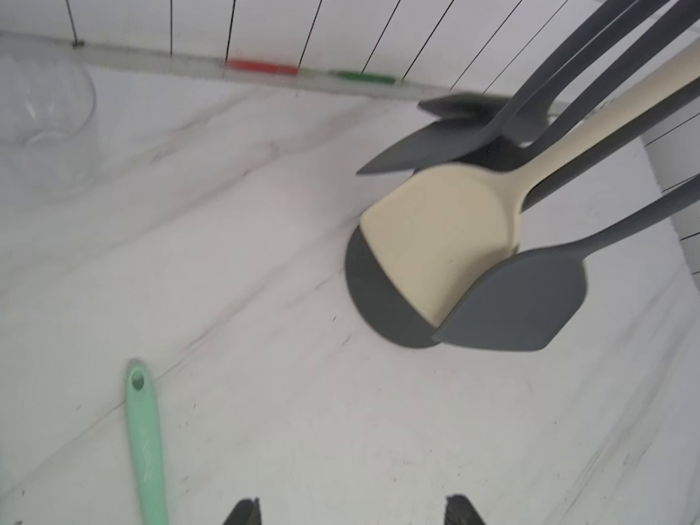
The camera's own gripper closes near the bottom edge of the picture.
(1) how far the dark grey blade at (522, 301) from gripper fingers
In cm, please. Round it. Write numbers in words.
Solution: Twenty-two centimetres
